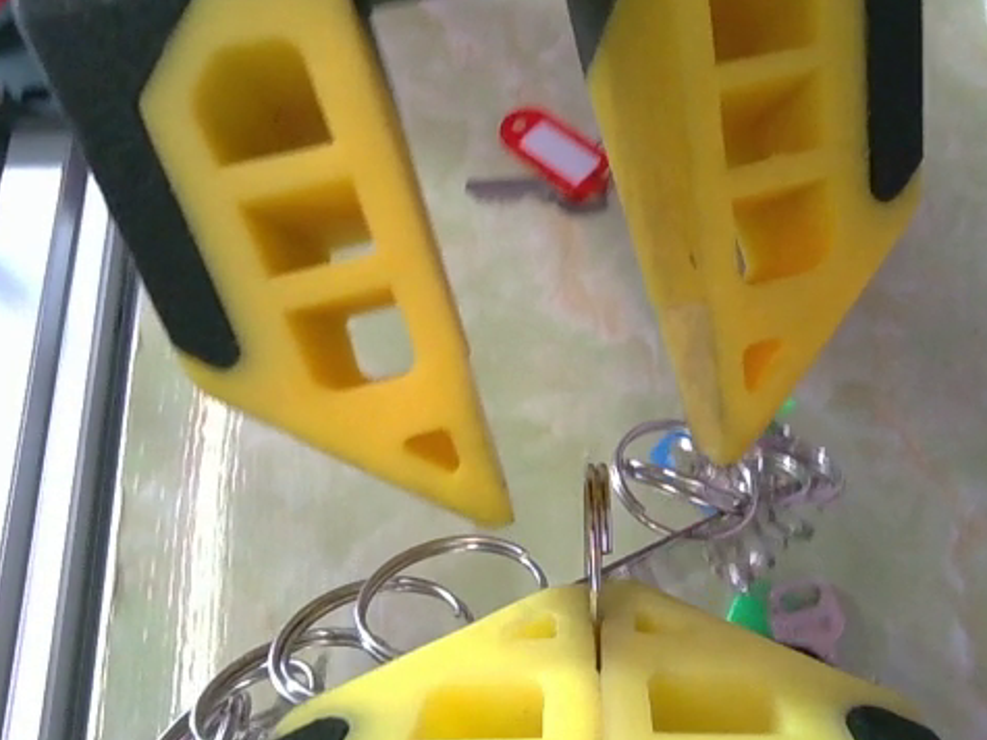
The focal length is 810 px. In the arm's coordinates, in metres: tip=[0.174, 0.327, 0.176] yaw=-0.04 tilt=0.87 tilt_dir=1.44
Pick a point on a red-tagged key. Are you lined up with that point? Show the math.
Red-tagged key: pixel (572, 161)
Where the gripper would land if lowered vertically: (541, 661)
Gap right in the image ≈ 0.010 m
Gap up in the image ≈ 0.171 m
Image right, in the arm's axes = (cos(yaw), sin(yaw)) = (cos(-0.04), sin(-0.04)) = (0.999, -0.040)
Image up, in the arm's axes = (-sin(yaw), cos(yaw)) = (0.040, 0.999)
Move = gap right * image right + gap up * image up = 0.010 * (0.999, -0.040) + 0.171 * (0.040, 0.999) = (0.017, 0.170) m
Goal = tip + move = (0.174, 0.327) + (0.017, 0.170) = (0.191, 0.497) m
Distance to move = sqrt(0.017^2 + 0.170^2) = 0.171 m
Lined up (within 0.02 m)? 0.171 >= 0.02, so no
